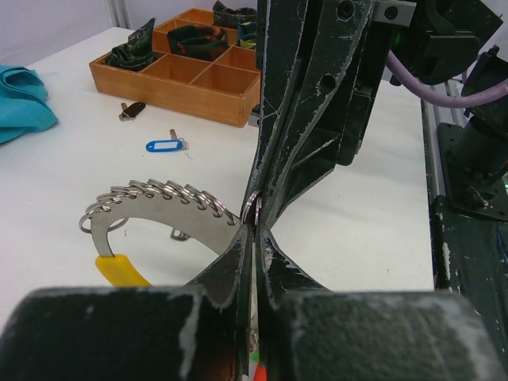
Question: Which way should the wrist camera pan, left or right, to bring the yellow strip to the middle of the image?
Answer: left

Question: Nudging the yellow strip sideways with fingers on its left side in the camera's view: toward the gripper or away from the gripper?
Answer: toward the gripper

